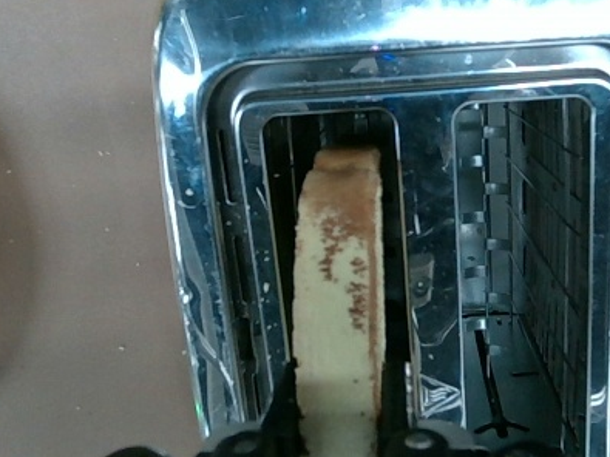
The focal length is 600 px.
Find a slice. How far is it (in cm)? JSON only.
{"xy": [340, 269], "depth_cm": 13.8}
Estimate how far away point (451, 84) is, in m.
0.158
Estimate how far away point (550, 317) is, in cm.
22.5
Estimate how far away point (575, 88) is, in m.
0.158
